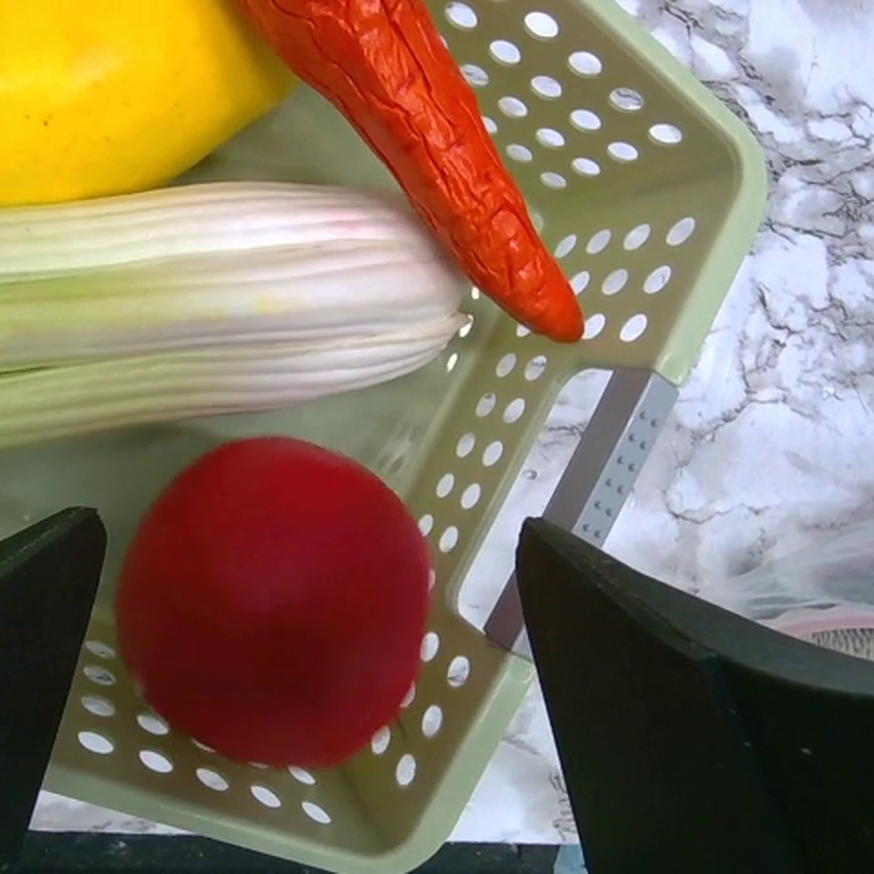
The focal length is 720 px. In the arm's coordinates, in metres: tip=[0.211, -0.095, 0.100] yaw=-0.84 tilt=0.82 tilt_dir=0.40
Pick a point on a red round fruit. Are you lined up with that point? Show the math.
Red round fruit: pixel (274, 592)
Going straight down, the gripper lands at: (289, 525)
Error right in the image ≈ -0.004 m
Error up in the image ≈ -0.014 m
Image right, in the arm's axes = (cos(yaw), sin(yaw)) = (cos(-0.84), sin(-0.84)) = (0.667, -0.745)
Image up, in the arm's axes = (-sin(yaw), cos(yaw)) = (0.745, 0.667)
Move = error right × image right + error up × image up = -0.004 × (0.667, -0.745) + (-0.014) × (0.745, 0.667) = (-0.013, -0.006) m
Goal = tip + move = (0.211, -0.095) + (-0.013, -0.006) = (0.198, -0.101) m
Distance to move = √((-0.013)² + (-0.006)²) = 0.014 m
Lined up (within 0.02 m)? 0.014 < 0.02, so yes
